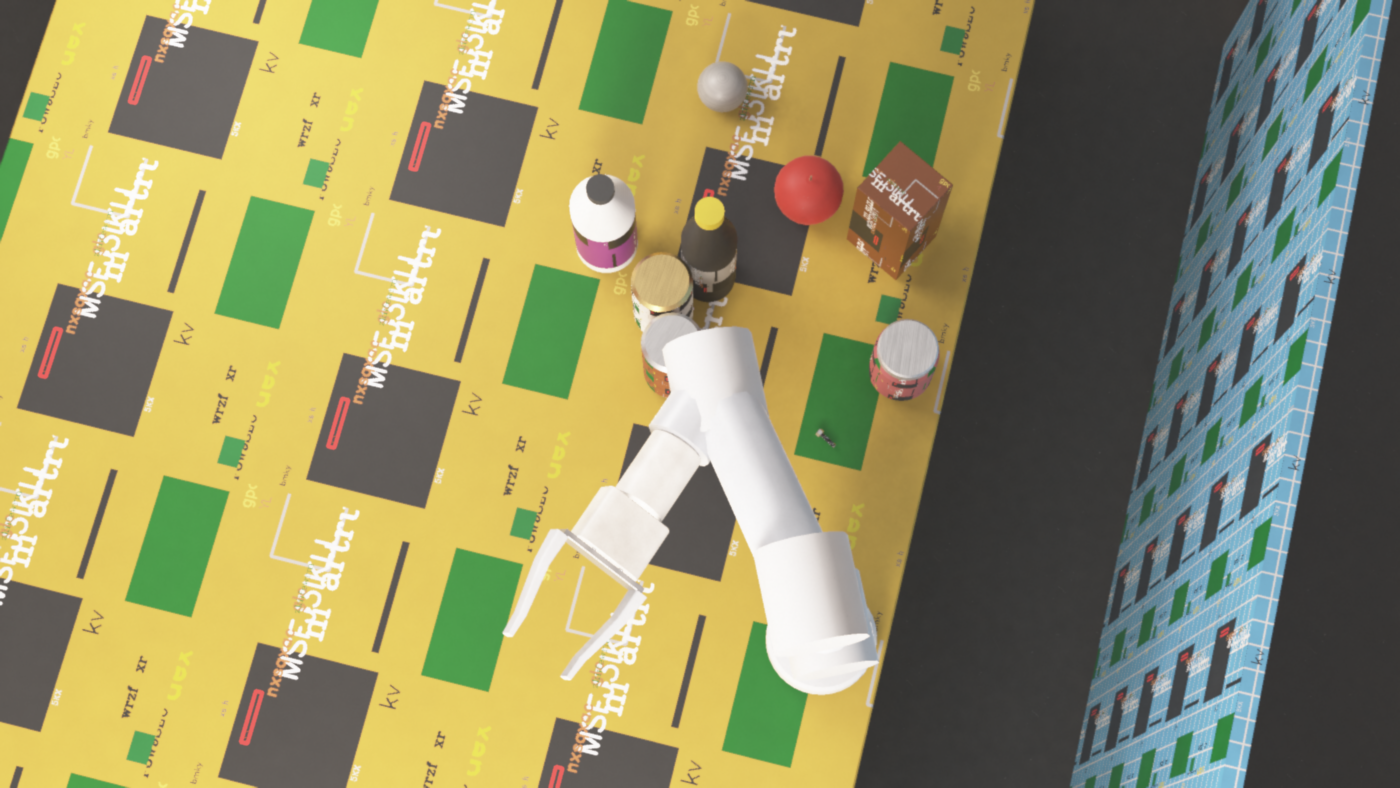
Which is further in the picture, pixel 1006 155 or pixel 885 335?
pixel 1006 155

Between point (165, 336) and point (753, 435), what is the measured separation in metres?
0.75

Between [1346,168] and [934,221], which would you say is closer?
[1346,168]

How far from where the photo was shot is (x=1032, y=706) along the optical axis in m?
3.08

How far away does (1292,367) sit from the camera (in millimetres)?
2235

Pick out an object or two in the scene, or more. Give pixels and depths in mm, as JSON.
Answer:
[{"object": "jar", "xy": [904, 360], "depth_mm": 2422}]

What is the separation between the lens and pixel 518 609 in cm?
213.5

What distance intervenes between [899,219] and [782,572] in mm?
479

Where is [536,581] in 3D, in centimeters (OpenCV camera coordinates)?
(-15.3, 17.6, 213.5)

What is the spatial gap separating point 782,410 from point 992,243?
82.4 centimetres

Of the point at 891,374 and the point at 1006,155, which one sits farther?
the point at 1006,155

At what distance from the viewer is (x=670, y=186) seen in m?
2.57

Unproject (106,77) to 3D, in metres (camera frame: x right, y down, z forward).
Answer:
(-0.678, -0.361, 2.603)

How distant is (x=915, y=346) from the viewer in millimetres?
2426

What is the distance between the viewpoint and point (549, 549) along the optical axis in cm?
214.2

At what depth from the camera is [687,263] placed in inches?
95.83

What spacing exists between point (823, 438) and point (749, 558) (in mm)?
156

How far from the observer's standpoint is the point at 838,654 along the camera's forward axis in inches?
89.89
